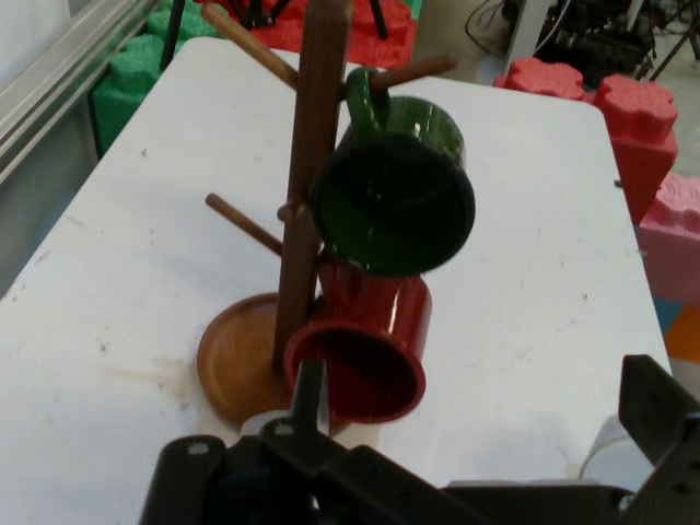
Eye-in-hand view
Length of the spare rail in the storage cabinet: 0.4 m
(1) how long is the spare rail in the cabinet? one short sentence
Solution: The spare rail is 0.4 m long.
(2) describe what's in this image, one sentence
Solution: A green mug and a red mug hang on a wooden mug tree on a white table, with a black gripper in the foreground.
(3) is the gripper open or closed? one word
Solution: Open
(4) Tell me the distance from the viewpoint to the green mug at x=396, y=197. Roughly is fine.
Solution: Maybe 44 centimeters.
(5) Next, the distance between the green mug at x=396, y=197 and the tree at x=310, y=164. Roughly is fine.
Solution: ~8 centimeters
(6) Determine whether the surface at x=492, y=366 is located at a distance greater than 96 centimeters from the camera.
Solution: no
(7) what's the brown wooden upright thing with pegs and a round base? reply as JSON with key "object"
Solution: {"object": "mug tree"}
(8) The surface at x=2, y=240 and the tree at x=310, y=164: which is further from the camera?
Solution: The surface at x=2, y=240.
